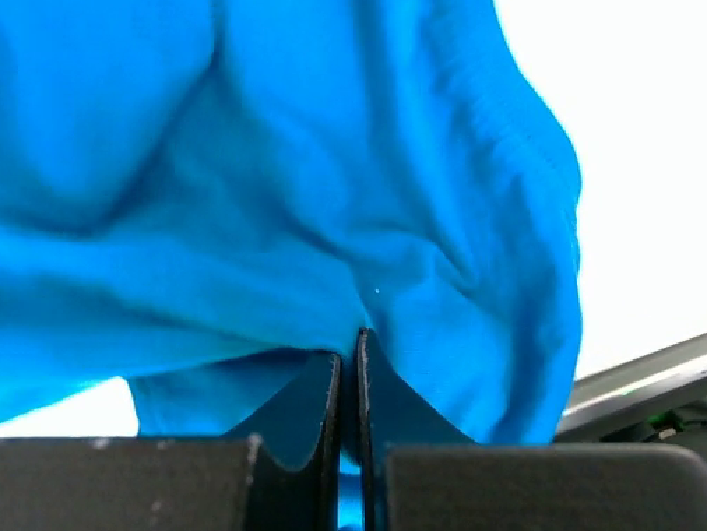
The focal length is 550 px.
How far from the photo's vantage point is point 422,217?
0.17 meters

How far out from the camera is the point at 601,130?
207 mm

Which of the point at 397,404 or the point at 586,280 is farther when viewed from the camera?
the point at 586,280

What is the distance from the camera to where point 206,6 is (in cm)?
15.0

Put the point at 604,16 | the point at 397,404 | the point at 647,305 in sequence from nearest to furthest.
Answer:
the point at 397,404 < the point at 604,16 < the point at 647,305

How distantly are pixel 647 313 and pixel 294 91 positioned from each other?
17.1 centimetres

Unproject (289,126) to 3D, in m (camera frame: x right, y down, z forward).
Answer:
(-0.018, -0.040, 0.157)

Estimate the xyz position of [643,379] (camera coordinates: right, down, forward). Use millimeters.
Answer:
(124, 49, 230)

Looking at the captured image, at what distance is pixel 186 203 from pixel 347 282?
5.4cm

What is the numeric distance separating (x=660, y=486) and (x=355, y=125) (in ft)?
0.46

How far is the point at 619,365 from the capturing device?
0.23m

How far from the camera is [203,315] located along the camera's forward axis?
15.7 cm

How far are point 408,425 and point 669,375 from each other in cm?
19.3

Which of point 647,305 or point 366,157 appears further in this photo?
point 647,305

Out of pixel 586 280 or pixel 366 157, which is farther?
pixel 586 280

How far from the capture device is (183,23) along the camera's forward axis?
0.15 m

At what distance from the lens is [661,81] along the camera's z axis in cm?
20.4

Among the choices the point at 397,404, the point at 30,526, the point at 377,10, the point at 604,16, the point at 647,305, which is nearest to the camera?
the point at 30,526

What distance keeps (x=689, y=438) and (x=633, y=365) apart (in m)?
0.04

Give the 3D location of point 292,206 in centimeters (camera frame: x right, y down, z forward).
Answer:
(-1.8, -1.7, 16.0)

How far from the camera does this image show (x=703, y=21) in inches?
7.83

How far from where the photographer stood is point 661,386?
230 millimetres

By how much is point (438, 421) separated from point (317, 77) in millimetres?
107
